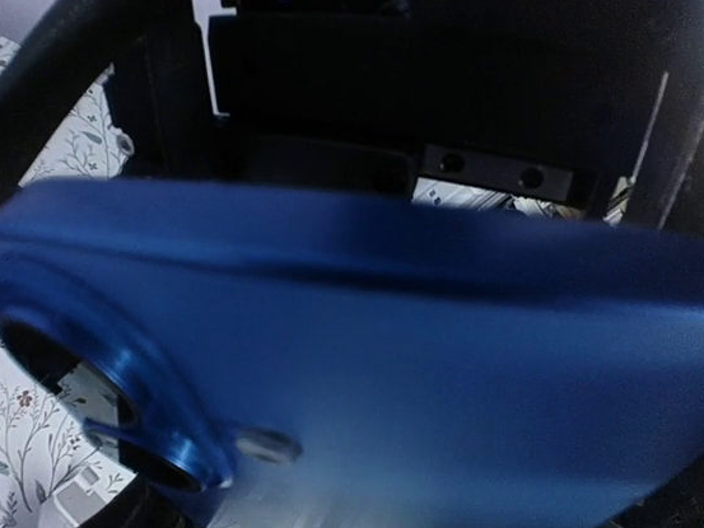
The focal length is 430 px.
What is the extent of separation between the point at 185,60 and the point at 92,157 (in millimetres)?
485

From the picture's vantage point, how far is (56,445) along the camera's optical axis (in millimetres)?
286

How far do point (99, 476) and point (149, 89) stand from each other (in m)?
0.358

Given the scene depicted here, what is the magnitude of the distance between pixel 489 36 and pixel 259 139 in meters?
0.056

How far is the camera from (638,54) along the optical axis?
0.060 m

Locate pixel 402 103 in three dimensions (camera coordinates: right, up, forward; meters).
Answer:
(0.011, 0.034, 0.087)

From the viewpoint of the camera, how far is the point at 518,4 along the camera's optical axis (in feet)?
0.205

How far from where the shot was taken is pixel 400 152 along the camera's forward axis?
8.9 centimetres

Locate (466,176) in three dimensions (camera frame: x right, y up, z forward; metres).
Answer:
(0.027, 0.020, 0.097)

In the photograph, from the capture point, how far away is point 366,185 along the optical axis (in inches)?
3.72

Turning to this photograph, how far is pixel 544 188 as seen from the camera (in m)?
0.093

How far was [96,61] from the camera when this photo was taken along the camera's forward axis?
0.192ft

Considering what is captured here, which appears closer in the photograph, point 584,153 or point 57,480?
point 584,153

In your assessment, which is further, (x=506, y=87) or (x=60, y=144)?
(x=60, y=144)

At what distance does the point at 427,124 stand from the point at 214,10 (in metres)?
0.553

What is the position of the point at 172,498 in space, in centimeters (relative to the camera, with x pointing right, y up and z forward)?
(-3.4, -4.6, 7.1)

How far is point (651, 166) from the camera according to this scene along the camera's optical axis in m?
0.070

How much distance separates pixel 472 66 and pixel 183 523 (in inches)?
4.48

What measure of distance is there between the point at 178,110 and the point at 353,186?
4.2cm

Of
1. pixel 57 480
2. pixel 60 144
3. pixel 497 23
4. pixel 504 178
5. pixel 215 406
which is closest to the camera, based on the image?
pixel 215 406

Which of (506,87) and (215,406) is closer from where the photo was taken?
(215,406)

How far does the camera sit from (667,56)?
0.188 ft

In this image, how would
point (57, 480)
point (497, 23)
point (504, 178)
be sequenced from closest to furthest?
point (497, 23) → point (504, 178) → point (57, 480)
